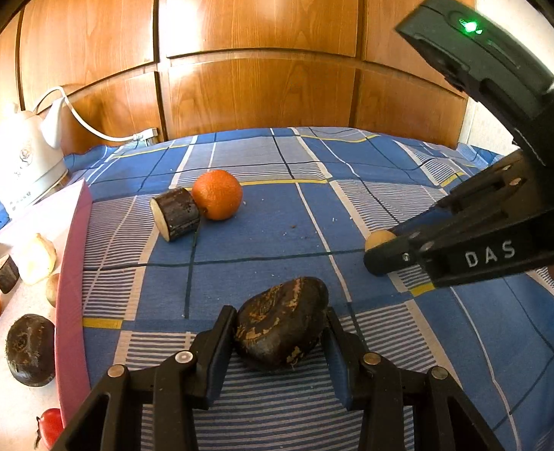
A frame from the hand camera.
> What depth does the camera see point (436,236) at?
That's 8.4 cm.
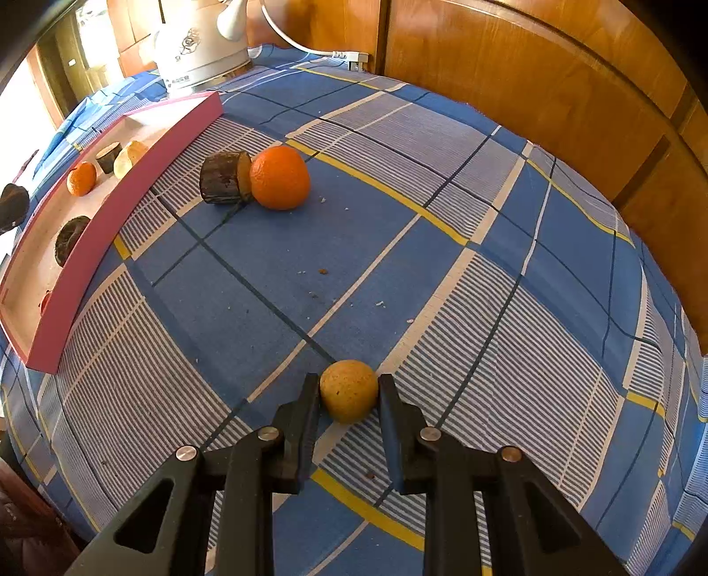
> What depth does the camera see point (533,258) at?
That's 15.8 cm.
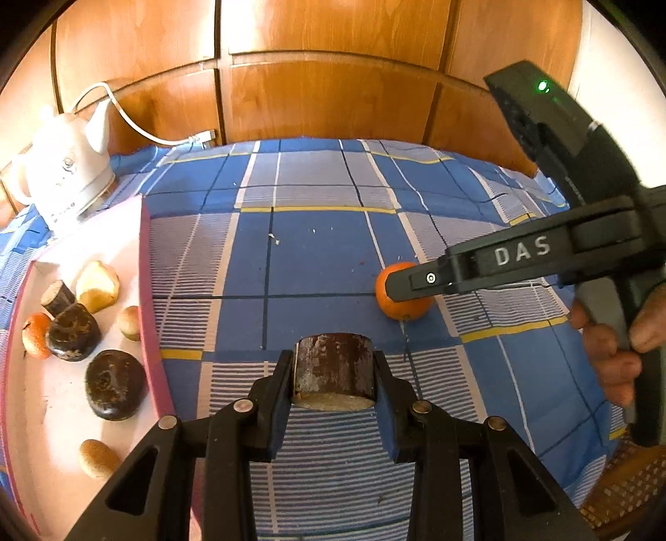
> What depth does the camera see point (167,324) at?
That's 15.7 cm.
